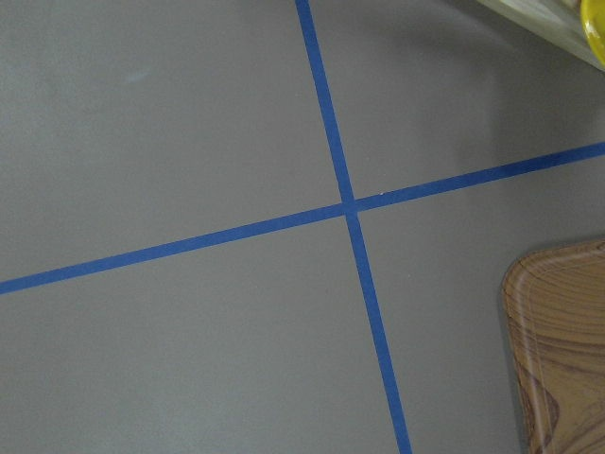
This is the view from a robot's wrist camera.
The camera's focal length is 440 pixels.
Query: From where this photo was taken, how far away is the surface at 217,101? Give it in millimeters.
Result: Approximately 353 mm
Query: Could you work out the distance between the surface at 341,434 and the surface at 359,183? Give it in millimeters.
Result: Approximately 208 mm
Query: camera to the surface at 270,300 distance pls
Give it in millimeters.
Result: Approximately 360 mm
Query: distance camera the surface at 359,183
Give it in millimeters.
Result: Approximately 351 mm
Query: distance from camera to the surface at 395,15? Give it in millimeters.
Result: Approximately 341 mm
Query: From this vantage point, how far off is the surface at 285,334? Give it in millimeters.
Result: Approximately 361 mm
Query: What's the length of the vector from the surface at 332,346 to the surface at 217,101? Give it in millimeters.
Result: Approximately 219 mm
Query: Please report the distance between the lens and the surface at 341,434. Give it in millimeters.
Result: Approximately 363 mm
